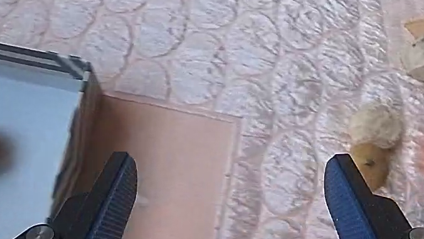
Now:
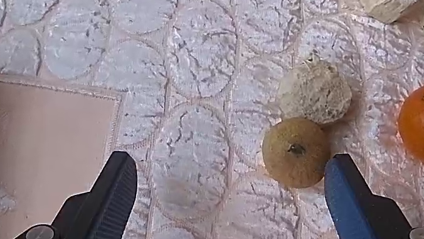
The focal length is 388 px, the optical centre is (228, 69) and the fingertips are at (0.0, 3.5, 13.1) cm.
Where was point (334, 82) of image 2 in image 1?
[390, 120]
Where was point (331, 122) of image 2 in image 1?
[388, 147]
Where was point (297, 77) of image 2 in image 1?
[367, 115]
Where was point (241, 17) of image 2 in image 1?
[323, 69]
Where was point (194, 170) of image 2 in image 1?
[293, 178]
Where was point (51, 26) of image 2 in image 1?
[176, 61]
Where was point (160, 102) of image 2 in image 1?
[267, 127]
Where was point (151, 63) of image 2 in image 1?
[260, 98]
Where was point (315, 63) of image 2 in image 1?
[378, 106]
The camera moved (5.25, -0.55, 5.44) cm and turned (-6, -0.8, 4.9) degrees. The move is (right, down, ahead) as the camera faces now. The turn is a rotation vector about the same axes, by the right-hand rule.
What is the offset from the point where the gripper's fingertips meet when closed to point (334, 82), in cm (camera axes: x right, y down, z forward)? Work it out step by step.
In image 1: (390, 120)
Lens distortion: too large to triangulate
Depth by eye ~ 14.5 cm
Right of the camera = (x - centre x) * depth / focal length = (334 - 228) * 14.5 / 388 = 4.0 cm
Down from the camera = (y - centre y) * depth / focal length = (82 - 69) * 14.5 / 388 = 0.5 cm
From the fingertips = (right, down, depth) - fingertips = (4.0, 0.5, 14.5) - (0.0, 3.5, 13.1) = (4.0, -3.0, 1.4) cm
Between the fingers? no
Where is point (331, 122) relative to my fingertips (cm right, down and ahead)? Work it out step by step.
In image 1: (388, 147)
Lens distortion: too large to triangulate
Depth by eye ~ 14.1 cm
Right of the camera ~ 3.9 cm
Down from the camera ~ 2.0 cm
From the fingertips = (right, down, depth) - fingertips = (3.9, 2.0, 14.1) - (0.0, 3.5, 13.1) = (3.9, -1.5, 1.0) cm
Between the fingers? maybe
